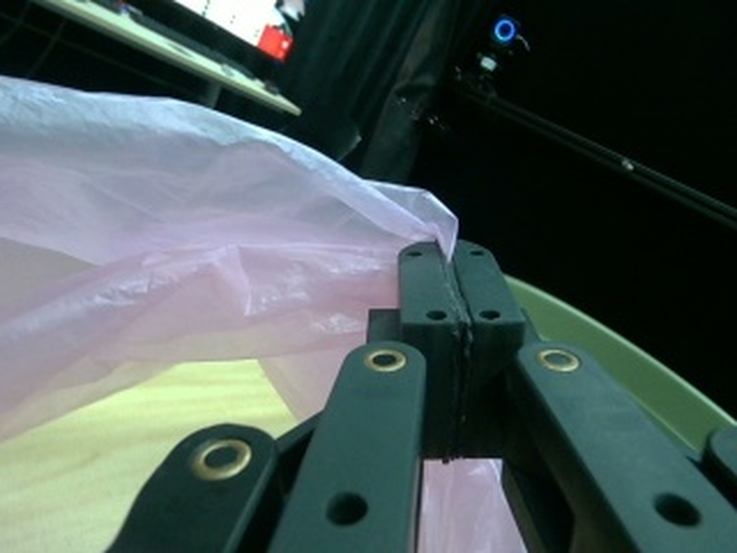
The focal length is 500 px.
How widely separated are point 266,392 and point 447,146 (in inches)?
49.79

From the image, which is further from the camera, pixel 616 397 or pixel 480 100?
pixel 480 100

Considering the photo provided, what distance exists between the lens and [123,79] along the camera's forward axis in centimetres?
196.6

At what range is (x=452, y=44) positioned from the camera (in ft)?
4.899

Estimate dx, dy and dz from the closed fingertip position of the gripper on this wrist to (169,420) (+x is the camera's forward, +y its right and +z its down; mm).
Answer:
(249, -157, 94)

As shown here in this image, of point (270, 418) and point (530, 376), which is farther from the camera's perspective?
point (270, 418)

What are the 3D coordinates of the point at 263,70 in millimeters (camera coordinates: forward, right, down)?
(2135, -438, -870)

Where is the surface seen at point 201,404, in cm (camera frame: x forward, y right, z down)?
(39.0, -12.7, 9.8)

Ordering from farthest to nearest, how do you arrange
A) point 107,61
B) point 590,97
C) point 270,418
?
point 107,61 > point 590,97 > point 270,418

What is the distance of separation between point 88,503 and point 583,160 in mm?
1259

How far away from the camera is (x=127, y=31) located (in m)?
1.423

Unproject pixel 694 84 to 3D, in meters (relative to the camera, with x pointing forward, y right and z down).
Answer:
(1.081, 0.740, -0.437)

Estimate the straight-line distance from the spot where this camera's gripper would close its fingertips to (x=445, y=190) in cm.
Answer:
148.0

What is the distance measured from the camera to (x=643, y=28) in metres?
1.170

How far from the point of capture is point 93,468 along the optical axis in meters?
0.301

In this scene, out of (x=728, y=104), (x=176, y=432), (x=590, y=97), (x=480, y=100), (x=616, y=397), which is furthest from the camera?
(x=480, y=100)

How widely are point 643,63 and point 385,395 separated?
4.544 feet

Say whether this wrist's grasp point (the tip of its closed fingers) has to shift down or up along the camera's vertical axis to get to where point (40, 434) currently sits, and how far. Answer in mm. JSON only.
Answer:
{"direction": "down", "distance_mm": 85}

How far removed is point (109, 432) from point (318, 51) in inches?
87.09

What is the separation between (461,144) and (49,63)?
57.76 inches

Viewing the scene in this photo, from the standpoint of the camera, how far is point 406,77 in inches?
62.12

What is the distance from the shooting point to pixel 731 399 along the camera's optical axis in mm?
995

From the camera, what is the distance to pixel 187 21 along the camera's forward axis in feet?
6.115

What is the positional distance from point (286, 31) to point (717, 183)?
173.9cm

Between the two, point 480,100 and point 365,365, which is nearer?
point 365,365

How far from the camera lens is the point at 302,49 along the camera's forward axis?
2189 mm

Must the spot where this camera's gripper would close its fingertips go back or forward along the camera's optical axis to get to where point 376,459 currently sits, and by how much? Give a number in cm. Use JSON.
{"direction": "back", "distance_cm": 5.7}
